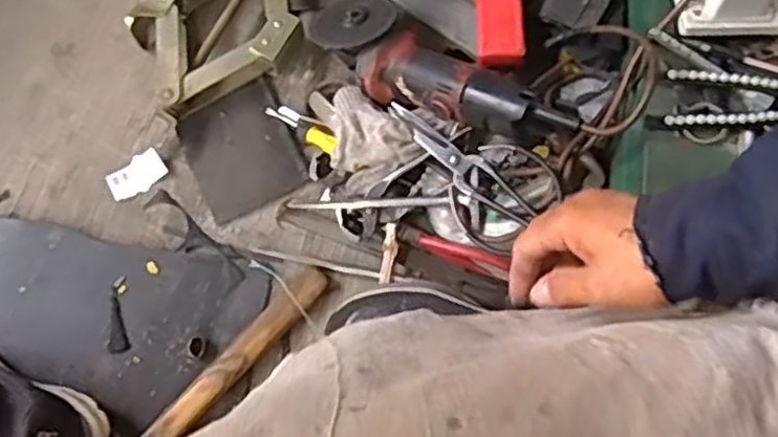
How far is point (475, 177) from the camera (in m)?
0.720
